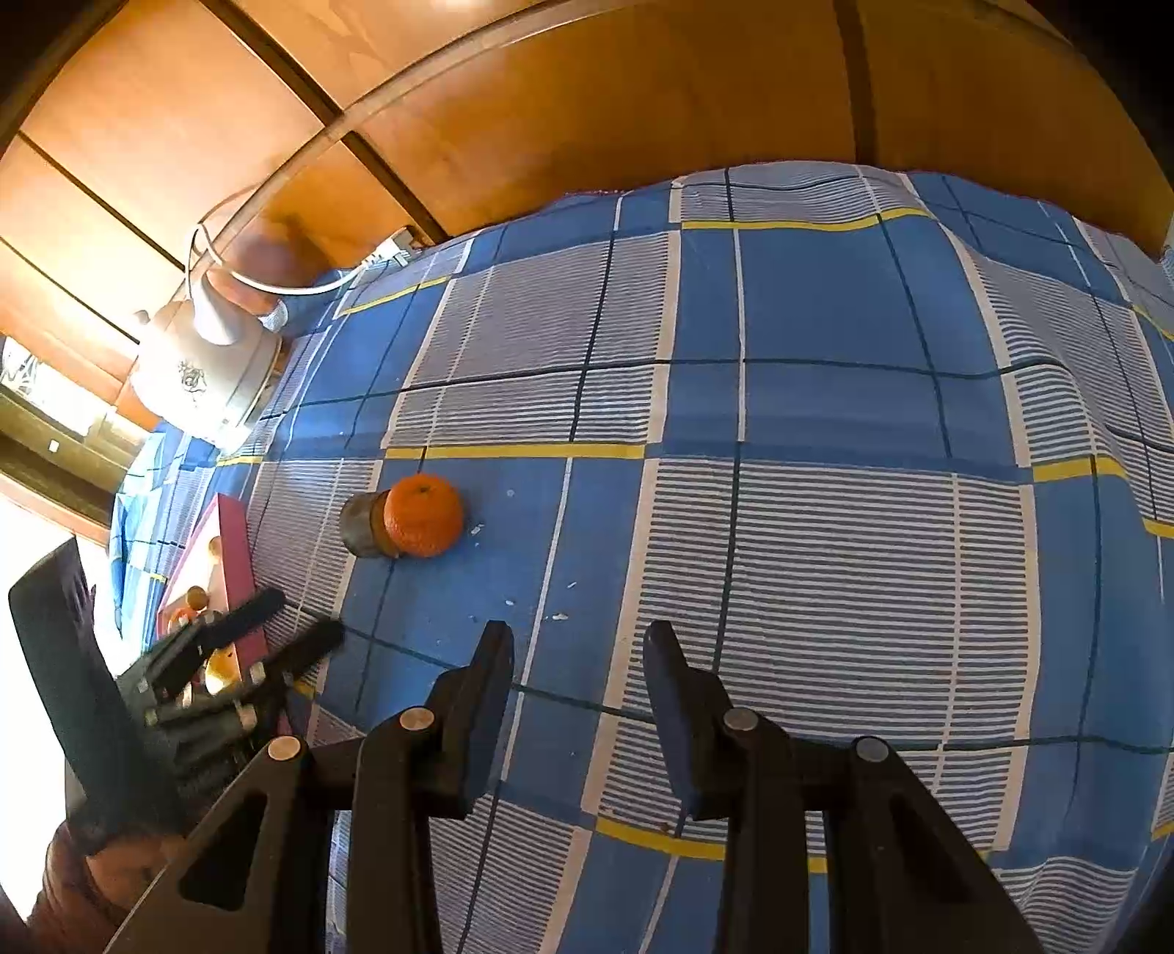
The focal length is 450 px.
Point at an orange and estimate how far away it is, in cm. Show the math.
Pixel: (422, 508)
Edge pixels: (423, 473), (423, 556)
Size in pixels = 556 - 473 = 83 px
True size ~ 3.9 cm
Distance from the camera = focal length * true size / size in pixels = 450 * 3.9 / 83 = 21.1 cm
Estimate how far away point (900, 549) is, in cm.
13.7
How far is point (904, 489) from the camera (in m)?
0.14
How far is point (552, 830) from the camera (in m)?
0.15
